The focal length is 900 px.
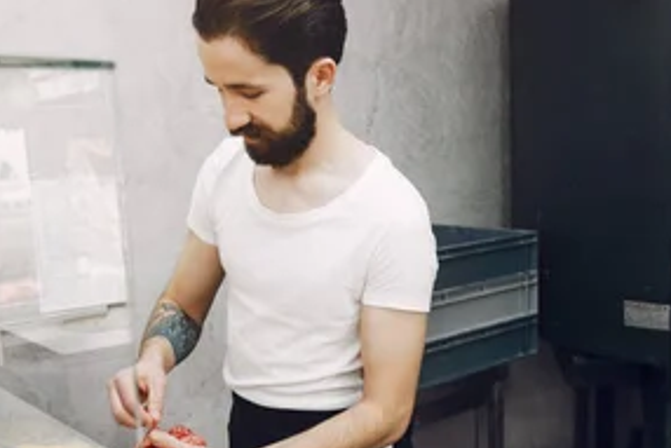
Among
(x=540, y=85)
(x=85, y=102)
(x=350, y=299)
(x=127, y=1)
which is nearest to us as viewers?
(x=85, y=102)

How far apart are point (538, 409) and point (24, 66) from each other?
315 centimetres

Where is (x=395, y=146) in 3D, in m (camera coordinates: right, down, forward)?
(0.21, -0.27, 3.22)

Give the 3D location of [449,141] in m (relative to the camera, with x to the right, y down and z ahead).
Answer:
(0.43, -0.30, 3.40)

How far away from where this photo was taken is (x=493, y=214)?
359 centimetres

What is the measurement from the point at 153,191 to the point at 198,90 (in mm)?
321

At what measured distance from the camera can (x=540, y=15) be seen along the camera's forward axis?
315 cm

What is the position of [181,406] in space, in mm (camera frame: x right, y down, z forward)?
(-464, 554, 2718)

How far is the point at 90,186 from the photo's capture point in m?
1.27

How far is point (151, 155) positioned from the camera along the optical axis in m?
2.59

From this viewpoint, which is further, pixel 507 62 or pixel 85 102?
pixel 507 62

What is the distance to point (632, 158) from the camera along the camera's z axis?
9.11 feet

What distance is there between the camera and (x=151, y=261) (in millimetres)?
2606

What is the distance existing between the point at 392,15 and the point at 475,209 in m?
0.82

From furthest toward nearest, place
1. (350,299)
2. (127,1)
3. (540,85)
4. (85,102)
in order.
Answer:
(540,85) → (127,1) → (350,299) → (85,102)

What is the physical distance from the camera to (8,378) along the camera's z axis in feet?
4.63

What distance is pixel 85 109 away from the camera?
3.79 ft

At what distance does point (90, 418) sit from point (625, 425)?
3.21 metres

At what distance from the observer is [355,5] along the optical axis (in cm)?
307

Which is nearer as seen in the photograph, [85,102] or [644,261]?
[85,102]

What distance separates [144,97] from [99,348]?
49.4 inches

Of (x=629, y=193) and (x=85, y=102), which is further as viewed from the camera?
(x=629, y=193)

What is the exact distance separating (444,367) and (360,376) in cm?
83
